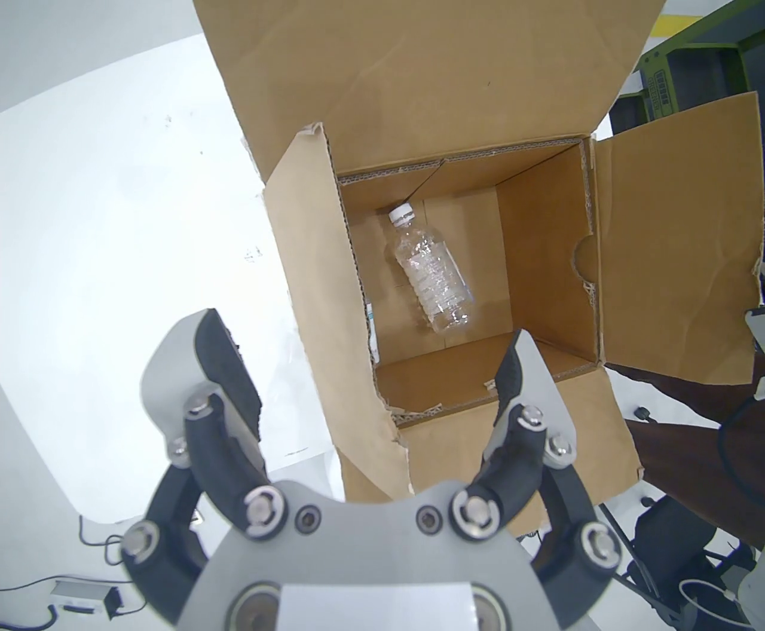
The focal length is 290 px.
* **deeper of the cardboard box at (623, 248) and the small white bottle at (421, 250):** the small white bottle
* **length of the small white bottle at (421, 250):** 175 millimeters
